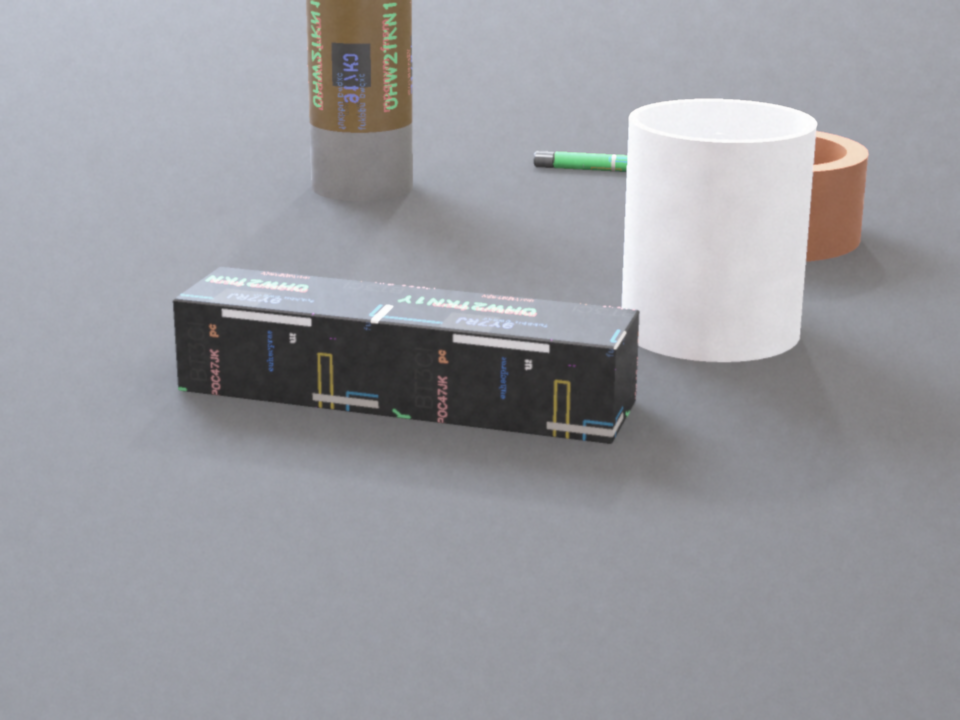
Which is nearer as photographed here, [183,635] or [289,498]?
[183,635]

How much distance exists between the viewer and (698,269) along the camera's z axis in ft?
2.419

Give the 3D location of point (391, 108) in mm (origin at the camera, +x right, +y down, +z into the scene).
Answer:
(-50, -143, 973)

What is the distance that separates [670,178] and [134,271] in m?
0.289

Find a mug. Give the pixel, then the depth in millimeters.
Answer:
(717, 227), 729 millimeters

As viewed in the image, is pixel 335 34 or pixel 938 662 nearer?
pixel 938 662

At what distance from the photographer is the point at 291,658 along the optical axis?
0.517m

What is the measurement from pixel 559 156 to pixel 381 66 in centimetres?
14.3

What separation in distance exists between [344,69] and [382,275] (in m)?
0.158

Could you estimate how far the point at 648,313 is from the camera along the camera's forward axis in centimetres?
75.9

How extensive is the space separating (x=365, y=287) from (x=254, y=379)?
0.060 m

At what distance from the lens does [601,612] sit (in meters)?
0.544

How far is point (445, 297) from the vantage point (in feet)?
2.309

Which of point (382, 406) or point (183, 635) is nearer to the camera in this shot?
point (183, 635)

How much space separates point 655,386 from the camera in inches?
28.48

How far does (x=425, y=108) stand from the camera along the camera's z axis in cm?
120.9

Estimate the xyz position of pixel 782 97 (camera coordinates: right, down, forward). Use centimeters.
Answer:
(22.1, -19.2, 125.1)

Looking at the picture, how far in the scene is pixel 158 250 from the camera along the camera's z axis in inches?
35.27
